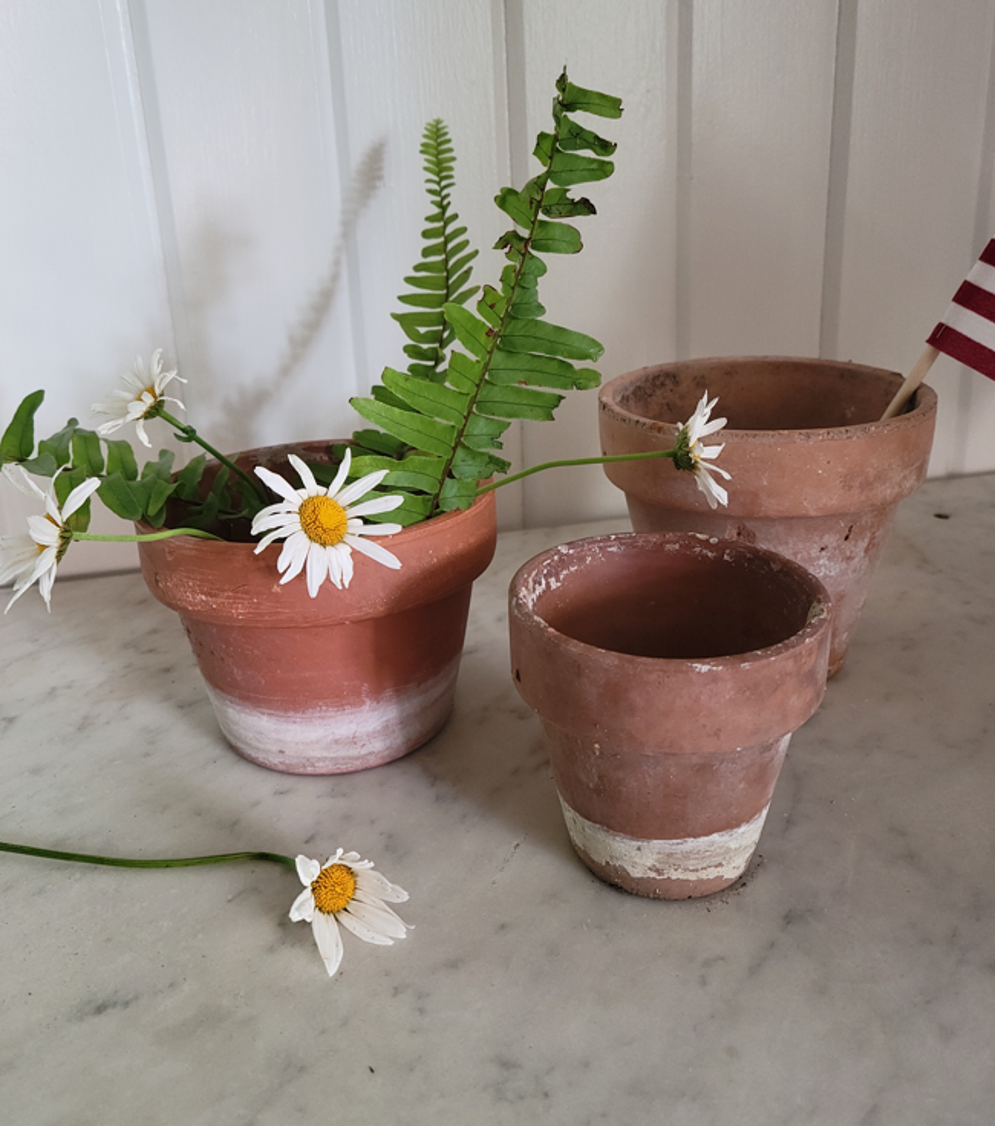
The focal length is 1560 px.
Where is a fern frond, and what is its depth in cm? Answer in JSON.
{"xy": [499, 326], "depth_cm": 51.8}
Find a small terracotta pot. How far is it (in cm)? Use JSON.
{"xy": [666, 696], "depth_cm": 46.1}
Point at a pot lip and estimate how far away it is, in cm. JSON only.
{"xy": [770, 436], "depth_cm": 55.0}
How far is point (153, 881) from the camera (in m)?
0.52
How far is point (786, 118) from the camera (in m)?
0.73
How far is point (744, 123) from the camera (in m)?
0.72
